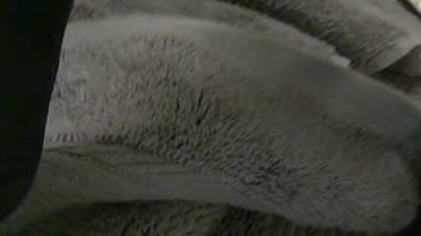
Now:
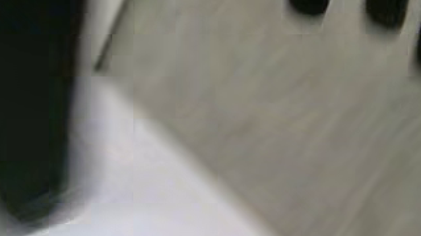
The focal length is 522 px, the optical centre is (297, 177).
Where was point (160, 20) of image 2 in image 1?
out of view
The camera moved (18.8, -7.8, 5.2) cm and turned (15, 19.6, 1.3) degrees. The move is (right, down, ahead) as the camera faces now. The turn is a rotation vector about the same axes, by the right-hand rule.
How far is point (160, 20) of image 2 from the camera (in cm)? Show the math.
In image 1: out of view, so can't triangulate
Depth by eye ≈ 86.6 cm
